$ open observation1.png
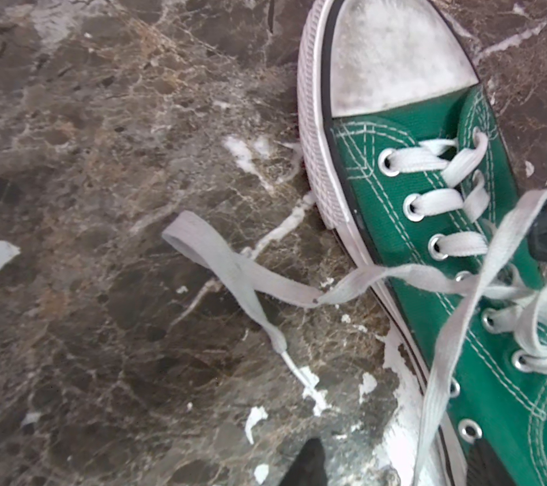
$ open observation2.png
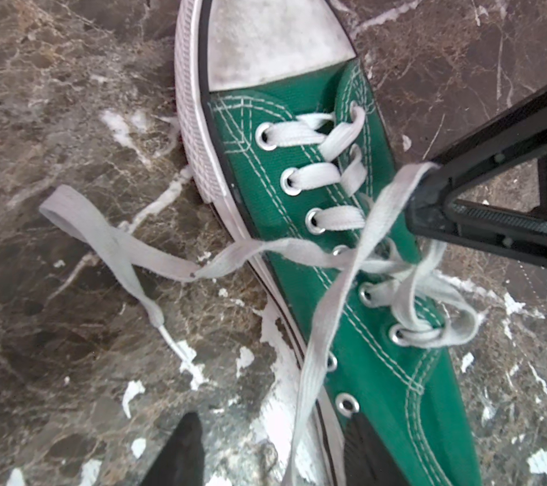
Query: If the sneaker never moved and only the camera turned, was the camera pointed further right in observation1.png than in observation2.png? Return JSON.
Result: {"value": "no"}
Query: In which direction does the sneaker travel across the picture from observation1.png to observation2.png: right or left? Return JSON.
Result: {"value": "left"}
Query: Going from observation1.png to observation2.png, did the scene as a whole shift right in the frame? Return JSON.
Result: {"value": "no"}
